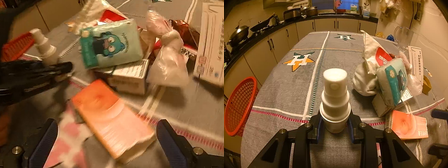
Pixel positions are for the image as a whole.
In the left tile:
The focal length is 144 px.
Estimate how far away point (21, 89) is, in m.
0.134
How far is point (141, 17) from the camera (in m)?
0.326
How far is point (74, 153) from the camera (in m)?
0.152
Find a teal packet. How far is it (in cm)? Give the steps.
Location: (111, 45)
Edge pixels: (80, 47), (139, 39)
Size in pixels = sqrt((139 - 80)^2 + (47 - 39)^2) = 60 px
Real size ≈ 7.5 cm
Distance = focal length * real size / size in pixels = 144 * 7.5 / 60 = 18.0 cm
